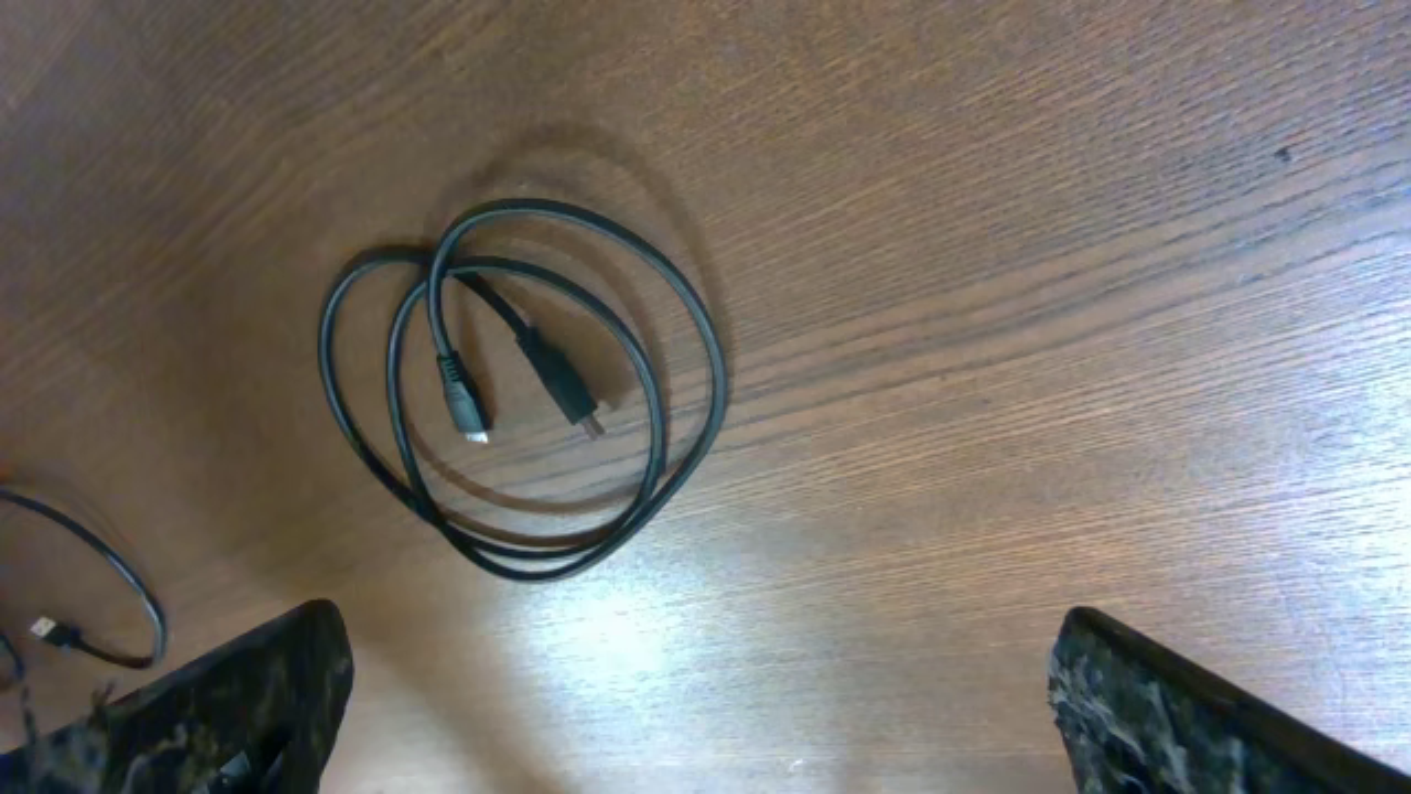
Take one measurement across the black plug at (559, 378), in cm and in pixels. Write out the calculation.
Actual size ≈ 5.4 cm
Endpoints: (527, 329), (598, 436)
Apparent size = √((598 − 527)² + (436 − 329)²) = 128 px
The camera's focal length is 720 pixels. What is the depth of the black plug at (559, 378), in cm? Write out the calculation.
Distance from the camera = focal length × actual size ÷ apparent size = 720 × 5.4 ÷ 128 = 30.4 cm
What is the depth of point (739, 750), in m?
0.367
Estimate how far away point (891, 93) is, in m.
0.212
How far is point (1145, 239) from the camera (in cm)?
20.6
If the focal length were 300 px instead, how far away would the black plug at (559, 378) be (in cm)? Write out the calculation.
Distance from the camera = focal length × actual size ÷ apparent size = 300 × 5.4 ÷ 128 = 12.7 cm
